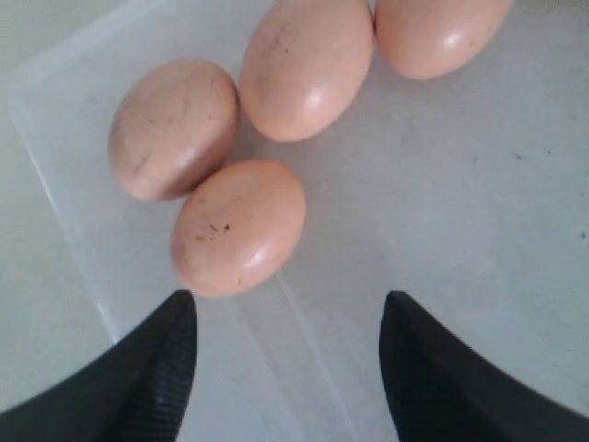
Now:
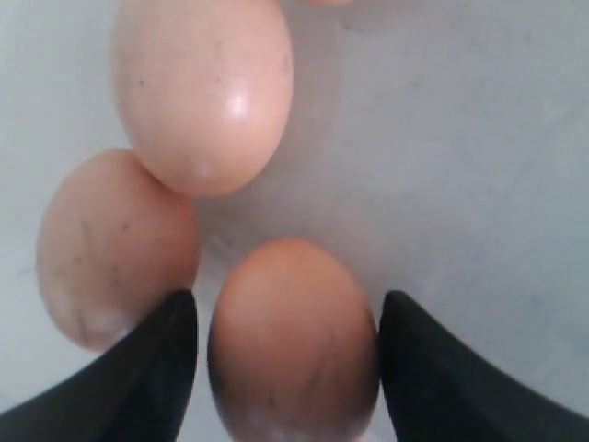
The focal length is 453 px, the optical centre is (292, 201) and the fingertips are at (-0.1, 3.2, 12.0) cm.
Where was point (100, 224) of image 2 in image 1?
[196, 106]
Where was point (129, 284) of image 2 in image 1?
[191, 153]
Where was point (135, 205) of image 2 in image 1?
[221, 109]
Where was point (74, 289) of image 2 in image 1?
[155, 136]
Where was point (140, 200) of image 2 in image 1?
[224, 108]
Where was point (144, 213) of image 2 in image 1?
[222, 117]
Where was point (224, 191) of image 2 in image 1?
[277, 138]
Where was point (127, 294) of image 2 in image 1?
[186, 159]
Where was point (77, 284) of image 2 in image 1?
[159, 134]
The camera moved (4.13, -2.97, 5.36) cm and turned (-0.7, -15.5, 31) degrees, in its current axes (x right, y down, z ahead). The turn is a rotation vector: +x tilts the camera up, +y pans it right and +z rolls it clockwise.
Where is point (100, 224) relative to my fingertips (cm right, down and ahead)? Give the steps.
In image 1: (196, 106)
Lens distortion: small
Without the rotation = (196, 106) rotated by (0.7, 15.5, -31) degrees = (279, 133)
Disparity in x = 279 - 100 = 179 px
Pixels from centre = 279 - 292 = -13 px
Depth = (focal length × move right - pixels from centre × move ahead) / disparity = (453 × 4.13 - (-13) × 5.36) / 179 = (1870.89 - (-69.68)) / 179 = 1940.57 / 179 = 10.8 cm
Right of the camera = (x - centre x) × depth / focal length = (100 - 292) × 10.8 / 453 = -4.6 cm
Down from the camera = (y - centre y) × depth / focal length = (224 - 201) × 10.8 / 453 = 0.5 cm
Offset = (right, down, depth) - fingertips = (-4.6, 0.5, 10.8) - (-0.1, 3.2, 12.0) = (-4.5, -2.7, -1.2) cm
Would closing now pinch that exact spot? no
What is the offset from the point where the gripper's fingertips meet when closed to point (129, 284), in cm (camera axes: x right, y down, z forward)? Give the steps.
In image 1: (191, 153)
Lens distortion: small
Without the rotation = (191, 153) rotated by (0.7, 15.5, -31) degrees = (298, 174)
Disparity in x = 298 - 129 = 169 px
Pixels from centre = 298 - 292 = 6 px
Depth = (focal length × move right - pixels from centre × move ahead) / disparity = (453 × 4.13 - 6 × 5.36) / 169 = (1870.89 - 32.16) / 169 = 1838.73 / 169 = 10.9 cm
Right of the camera = (x - centre x) × depth / focal length = (129 - 292) × 10.9 / 453 = -3.9 cm
Down from the camera = (y - centre y) × depth / focal length = (284 - 201) × 10.9 / 453 = 2.0 cm
Offset = (right, down, depth) - fingertips = (-3.9, 2.0, 10.9) - (-0.1, 3.2, 12.0) = (-3.8, -1.2, -1.1) cm
Would closing now pinch that exact spot? maybe
